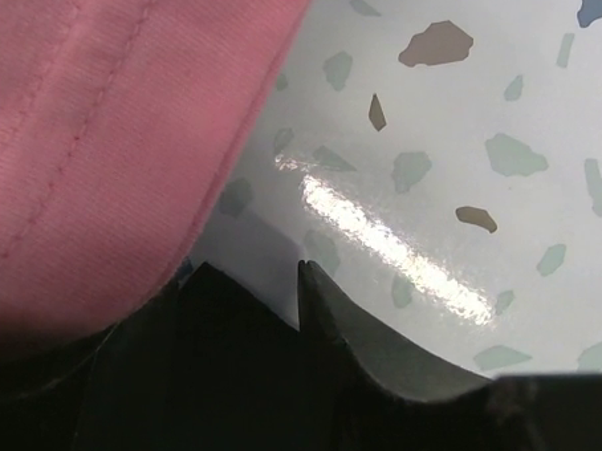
> gap between jaw tips and the cloth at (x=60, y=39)? (Unit: centimetres) Reply in plain English.
I'd put it at 10.1 centimeters.
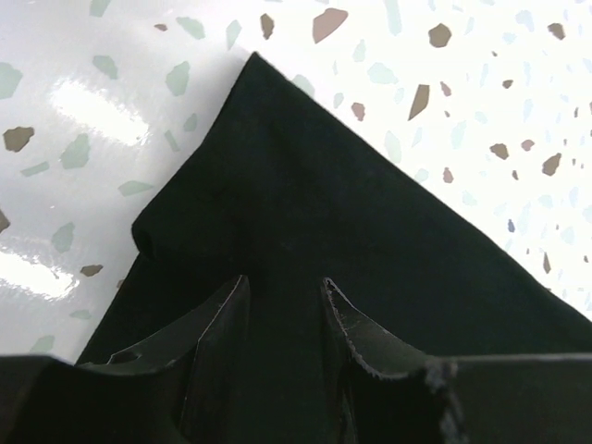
> gap between jaw tips and the black cloth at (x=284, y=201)? (Unit: centimetres) Reply in plain English.
I'd put it at 5.7 centimeters.
